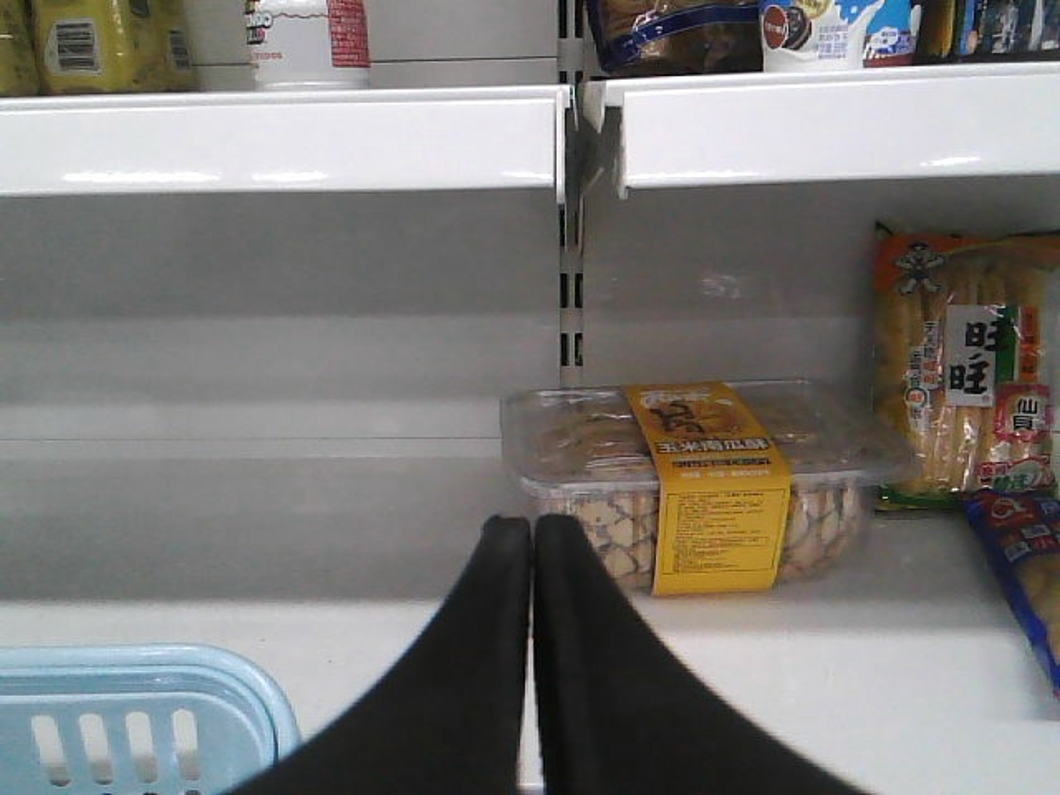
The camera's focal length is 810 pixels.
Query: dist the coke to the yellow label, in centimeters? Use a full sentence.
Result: Measured point to point, the coke and the yellow label are 29.7 centimeters apart.
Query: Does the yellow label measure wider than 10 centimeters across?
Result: no
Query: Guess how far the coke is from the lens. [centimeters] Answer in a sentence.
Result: The distance from the camera to the coke comes out to 34.4 centimeters.
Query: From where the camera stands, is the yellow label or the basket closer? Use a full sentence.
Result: From the camera's viewpoint, the closer of the yellow label and the basket is the basket.
